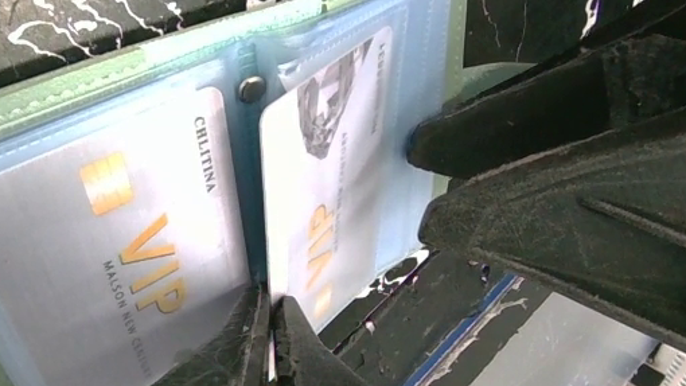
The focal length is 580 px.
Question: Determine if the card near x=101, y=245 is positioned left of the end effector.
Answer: yes

